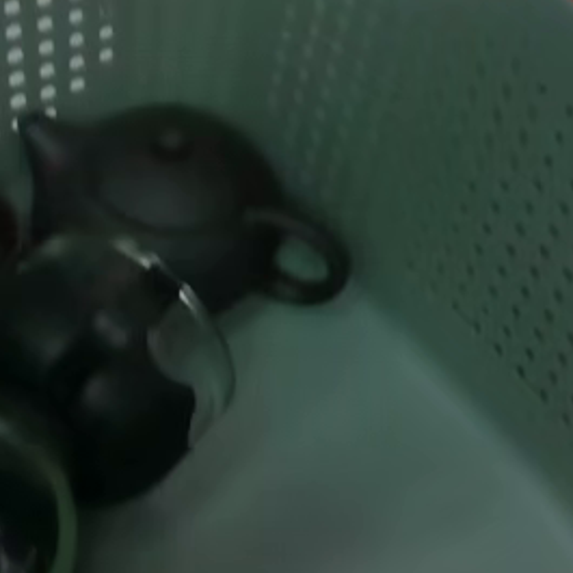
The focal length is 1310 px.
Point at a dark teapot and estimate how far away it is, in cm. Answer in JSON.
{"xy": [165, 178], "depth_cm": 40.7}
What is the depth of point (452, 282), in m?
0.409
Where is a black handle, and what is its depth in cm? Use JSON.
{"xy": [295, 288], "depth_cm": 43.5}
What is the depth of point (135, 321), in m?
0.341
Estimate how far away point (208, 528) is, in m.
0.383
